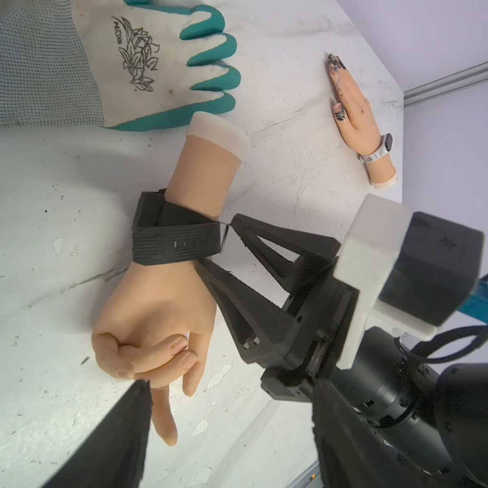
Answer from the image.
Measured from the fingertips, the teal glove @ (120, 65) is 22.9 cm away.
